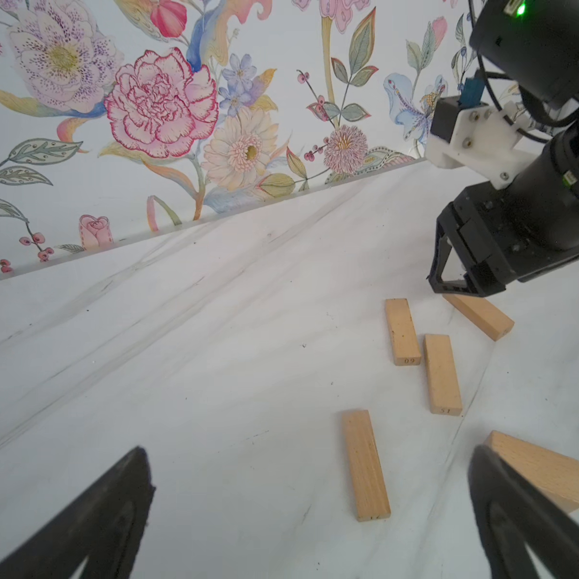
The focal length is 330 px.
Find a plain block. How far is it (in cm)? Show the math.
Position in the image: (438, 352)
Endpoints: (438, 334), (446, 414)
Apparent span = √((446 − 438)² + (414 − 334)²) = 80 px
Real span ≈ 7.5 cm
Distance from the camera = focal length × real span ÷ apparent span = 330 × 7.5 ÷ 80 = 30.9 cm
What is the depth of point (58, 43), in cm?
39.4
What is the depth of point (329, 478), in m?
0.273
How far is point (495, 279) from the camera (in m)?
0.229
